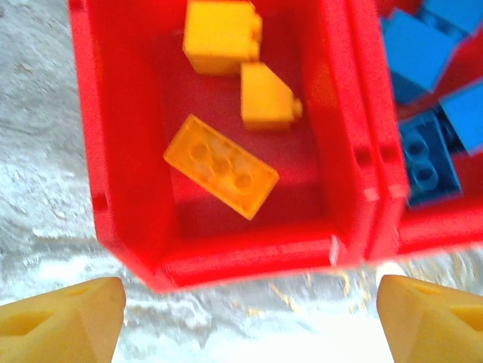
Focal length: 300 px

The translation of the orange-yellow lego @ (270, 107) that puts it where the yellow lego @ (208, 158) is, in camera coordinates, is 36 mm left, 28 mm down and 12 mm forward.
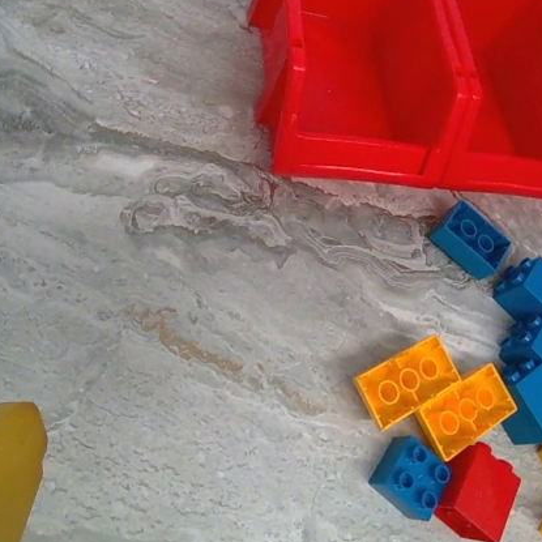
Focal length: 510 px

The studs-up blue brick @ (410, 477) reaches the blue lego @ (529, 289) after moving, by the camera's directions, 96 mm right, 94 mm up and 69 mm forward.
